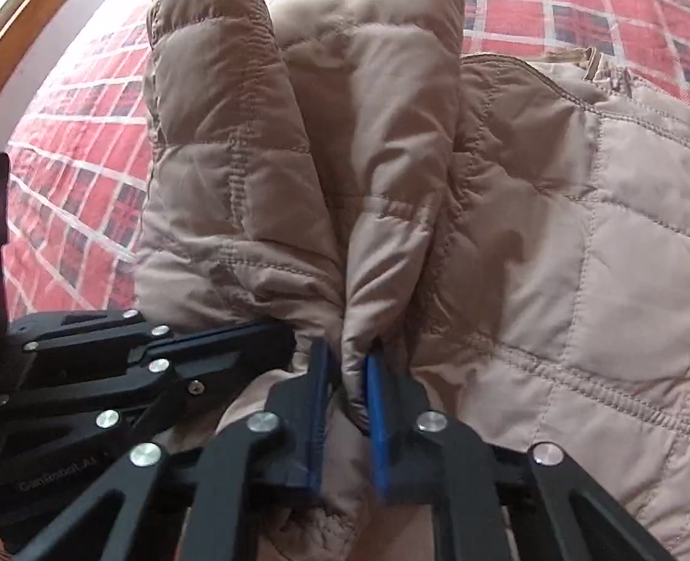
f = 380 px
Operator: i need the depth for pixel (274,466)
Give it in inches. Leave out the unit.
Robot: 2.8
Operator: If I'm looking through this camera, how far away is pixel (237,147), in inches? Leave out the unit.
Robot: 4.7
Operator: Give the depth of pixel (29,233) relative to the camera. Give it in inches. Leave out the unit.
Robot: 11.2
